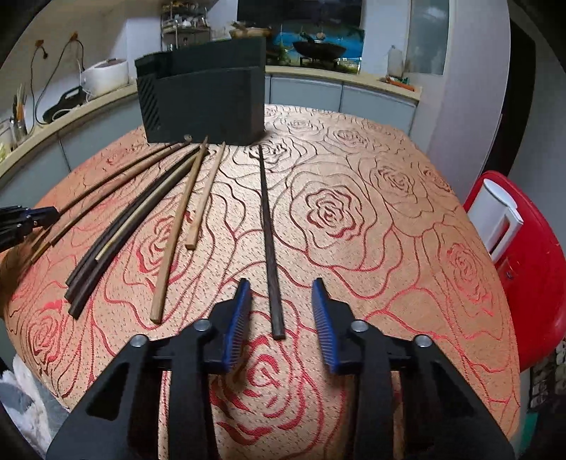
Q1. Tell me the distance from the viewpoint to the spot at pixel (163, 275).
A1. roughly 131 mm

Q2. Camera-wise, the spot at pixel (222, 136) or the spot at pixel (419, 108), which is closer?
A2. the spot at pixel (222, 136)

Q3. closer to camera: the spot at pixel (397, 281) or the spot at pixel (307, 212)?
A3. the spot at pixel (397, 281)

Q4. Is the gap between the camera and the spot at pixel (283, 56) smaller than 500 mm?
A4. no

